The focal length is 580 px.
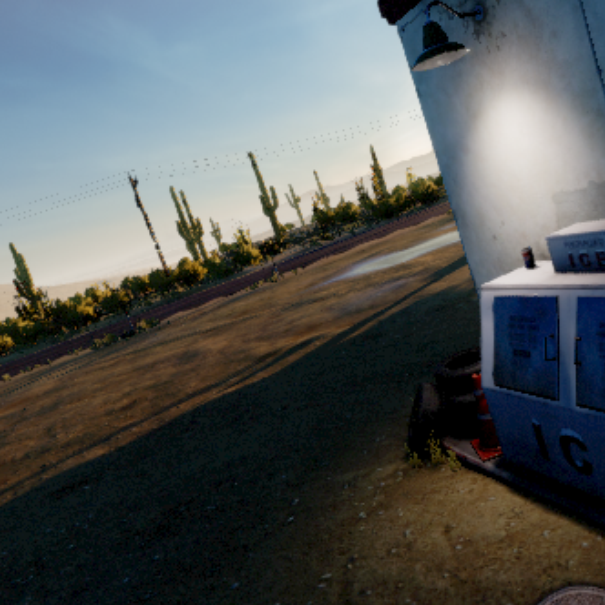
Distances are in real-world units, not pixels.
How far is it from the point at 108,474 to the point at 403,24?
781 centimetres

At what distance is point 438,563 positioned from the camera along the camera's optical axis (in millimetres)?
4140

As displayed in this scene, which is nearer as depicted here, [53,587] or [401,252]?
[53,587]

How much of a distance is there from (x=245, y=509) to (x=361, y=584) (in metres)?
2.42

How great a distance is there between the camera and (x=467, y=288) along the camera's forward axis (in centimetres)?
1255

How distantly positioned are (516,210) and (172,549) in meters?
4.82

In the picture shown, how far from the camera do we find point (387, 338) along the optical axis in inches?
440

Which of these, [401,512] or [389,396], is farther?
[389,396]

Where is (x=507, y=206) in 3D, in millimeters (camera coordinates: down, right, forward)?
(-858, 1840, 4944)

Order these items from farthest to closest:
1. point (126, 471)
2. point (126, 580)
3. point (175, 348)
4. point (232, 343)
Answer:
point (175, 348)
point (232, 343)
point (126, 471)
point (126, 580)

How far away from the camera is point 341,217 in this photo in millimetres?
55122

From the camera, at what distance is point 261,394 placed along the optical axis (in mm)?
10636

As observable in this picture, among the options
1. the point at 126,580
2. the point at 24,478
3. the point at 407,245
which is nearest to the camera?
the point at 126,580

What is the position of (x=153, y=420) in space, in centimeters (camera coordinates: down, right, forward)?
(220, -269, 1184)

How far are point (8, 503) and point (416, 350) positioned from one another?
6.85 m

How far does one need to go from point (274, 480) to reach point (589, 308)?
4457 mm

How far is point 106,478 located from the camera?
9.53 metres

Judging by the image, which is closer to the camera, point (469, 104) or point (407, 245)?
point (469, 104)

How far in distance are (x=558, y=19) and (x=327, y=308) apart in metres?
13.0

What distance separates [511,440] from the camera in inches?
180

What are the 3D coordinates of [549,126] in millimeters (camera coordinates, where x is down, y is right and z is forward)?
(-1352, 1895, 4163)

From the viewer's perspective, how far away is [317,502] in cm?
589

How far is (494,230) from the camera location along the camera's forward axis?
5.23 meters
